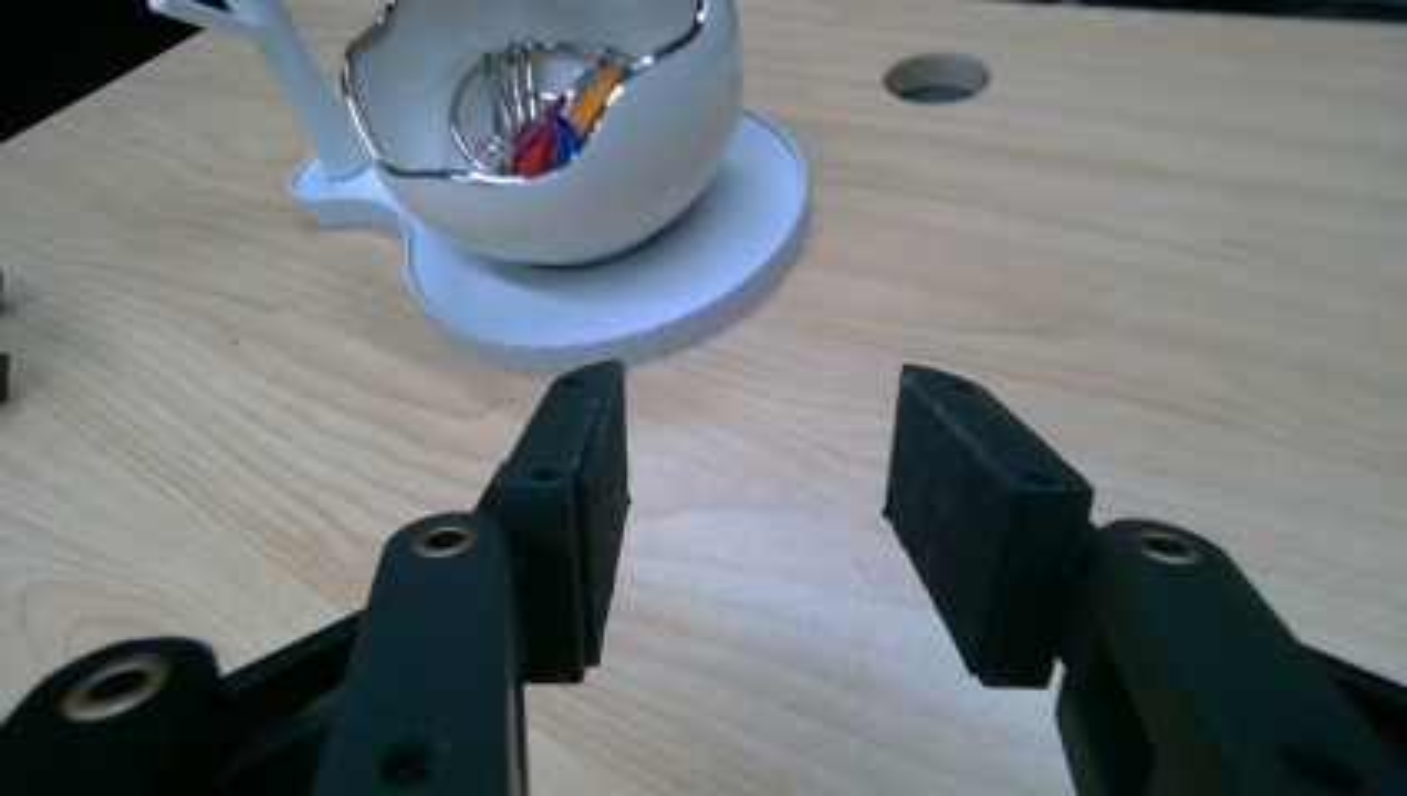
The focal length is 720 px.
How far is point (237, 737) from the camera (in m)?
0.062
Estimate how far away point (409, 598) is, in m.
0.062
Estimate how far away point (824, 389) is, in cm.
23.7
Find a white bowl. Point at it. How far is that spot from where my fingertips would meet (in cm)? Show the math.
Where the fingertips would meet: at (759, 439), depth ~ 11.2 cm
White bowl: at (569, 217), depth ~ 22.6 cm
Forward = object depth - fingertip depth = 22.6 - 11.2 = 11.4 cm
Right of the fingertips ~ -5.0 cm
Down from the fingertips ~ -6.3 cm
Straight-line distance = sqrt(forward**2 + right**2 + down**2) = sqrt(11.4**2 + (-5.0)**2 + (-6.3)**2) = 14.0 cm
